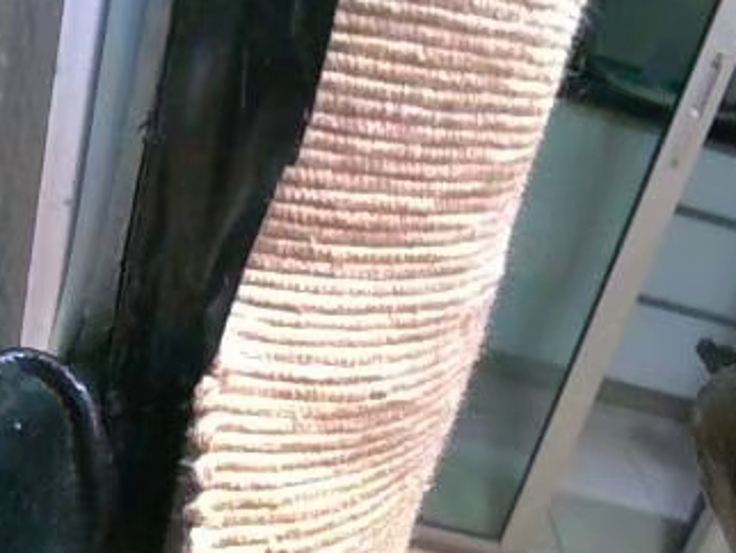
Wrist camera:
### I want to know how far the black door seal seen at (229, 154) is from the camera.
About 8.1 cm

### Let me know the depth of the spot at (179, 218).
About 8.5 cm

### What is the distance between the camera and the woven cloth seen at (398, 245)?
About 8.7 cm

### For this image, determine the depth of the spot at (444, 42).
About 8.0 cm

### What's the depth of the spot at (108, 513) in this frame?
About 9.2 cm

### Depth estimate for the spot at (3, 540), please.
About 7.1 cm

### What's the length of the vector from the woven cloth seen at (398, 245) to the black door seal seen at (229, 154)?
About 1.8 cm

